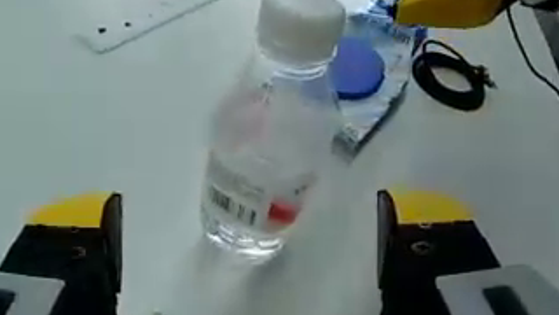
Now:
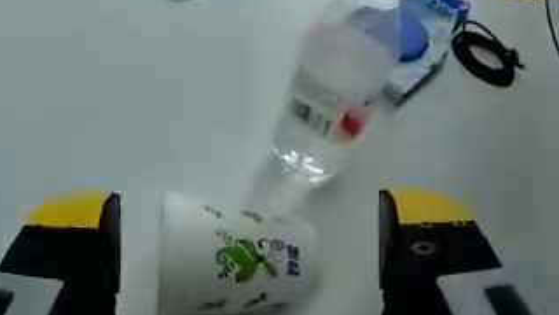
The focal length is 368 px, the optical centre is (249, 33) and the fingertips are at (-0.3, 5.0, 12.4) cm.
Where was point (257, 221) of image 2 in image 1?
out of view
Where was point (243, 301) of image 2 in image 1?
out of view
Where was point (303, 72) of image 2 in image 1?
[215, 159]
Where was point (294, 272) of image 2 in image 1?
out of view
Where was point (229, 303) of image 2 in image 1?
out of view
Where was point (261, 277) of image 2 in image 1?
out of view
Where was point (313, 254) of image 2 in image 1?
out of view
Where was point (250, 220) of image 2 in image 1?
out of view
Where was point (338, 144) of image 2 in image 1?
[271, 230]
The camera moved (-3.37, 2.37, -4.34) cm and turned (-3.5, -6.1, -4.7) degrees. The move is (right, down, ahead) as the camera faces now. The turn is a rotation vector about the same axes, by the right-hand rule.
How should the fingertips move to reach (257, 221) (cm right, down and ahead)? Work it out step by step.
In image 1: out of view, so can't triangulate
Estimated depth ≈ 17.1 cm
Right of the camera ≈ 0.4 cm
Down from the camera ≈ 9.6 cm
From the fingertips = (right, down, depth) - fingertips = (0.4, 9.6, 17.1) - (-0.3, 5.0, 12.4) = (0.7, 4.6, 4.7) cm
Is that point where the fingertips would close? no
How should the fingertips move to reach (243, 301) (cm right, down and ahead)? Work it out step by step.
In image 1: out of view, so can't triangulate
Estimated depth ≈ 14.2 cm
Right of the camera ≈ -0.3 cm
Down from the camera ≈ 12.8 cm
From the fingertips = (right, down, depth) - fingertips = (-0.3, 12.8, 14.2) - (-0.3, 5.0, 12.4) = (0.0, 7.8, 1.8) cm
Is that point where the fingertips would close? no
